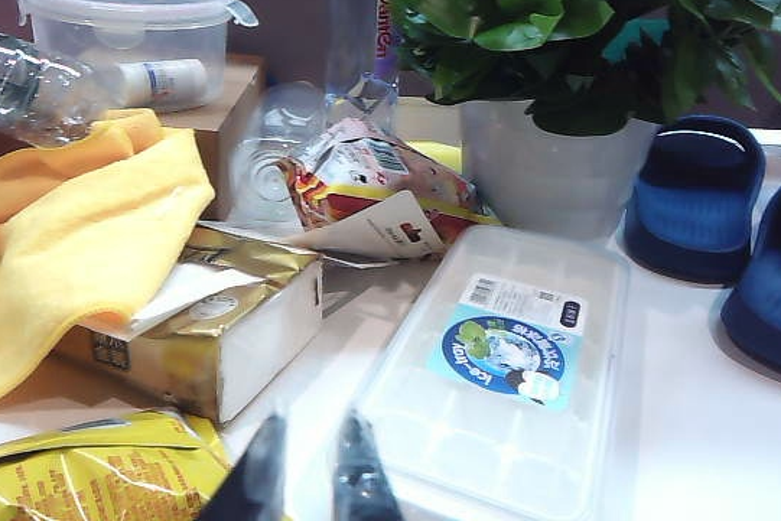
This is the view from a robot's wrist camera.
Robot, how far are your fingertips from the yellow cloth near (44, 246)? 0.336 metres
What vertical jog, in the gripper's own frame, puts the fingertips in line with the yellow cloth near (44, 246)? 0.153 metres down
